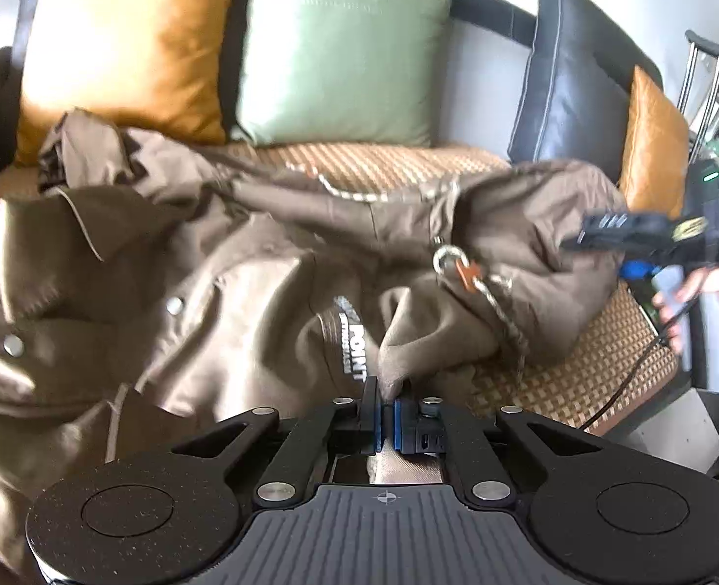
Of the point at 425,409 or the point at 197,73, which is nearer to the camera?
the point at 425,409

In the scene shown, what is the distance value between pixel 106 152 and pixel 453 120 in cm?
73.6

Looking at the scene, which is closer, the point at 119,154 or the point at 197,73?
the point at 119,154

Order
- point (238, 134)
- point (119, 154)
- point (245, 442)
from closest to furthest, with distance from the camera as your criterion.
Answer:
point (245, 442), point (119, 154), point (238, 134)

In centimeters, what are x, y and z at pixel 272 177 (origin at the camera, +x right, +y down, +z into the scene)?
(-9.8, -12.9, 38.8)

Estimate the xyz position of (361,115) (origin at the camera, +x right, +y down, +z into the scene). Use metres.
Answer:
(0.001, -0.309, 0.587)

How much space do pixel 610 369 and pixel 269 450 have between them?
38.9cm

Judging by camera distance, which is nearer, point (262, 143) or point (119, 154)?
point (119, 154)

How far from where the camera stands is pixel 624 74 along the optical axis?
0.605 metres

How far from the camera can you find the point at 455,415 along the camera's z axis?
92 millimetres

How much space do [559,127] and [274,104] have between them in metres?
0.631

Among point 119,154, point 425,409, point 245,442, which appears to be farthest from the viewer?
point 119,154

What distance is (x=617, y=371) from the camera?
0.327 m

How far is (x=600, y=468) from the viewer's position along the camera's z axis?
57 millimetres

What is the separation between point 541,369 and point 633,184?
706mm

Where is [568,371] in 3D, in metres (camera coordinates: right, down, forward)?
(0.207, 0.078, 0.315)

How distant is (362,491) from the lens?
2.37 inches

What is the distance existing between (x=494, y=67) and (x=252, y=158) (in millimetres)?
625

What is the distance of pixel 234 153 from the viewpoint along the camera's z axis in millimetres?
542

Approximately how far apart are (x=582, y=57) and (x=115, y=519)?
3.197ft

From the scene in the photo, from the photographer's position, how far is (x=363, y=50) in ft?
1.690

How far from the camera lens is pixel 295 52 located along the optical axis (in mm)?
489

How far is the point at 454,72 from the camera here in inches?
27.93
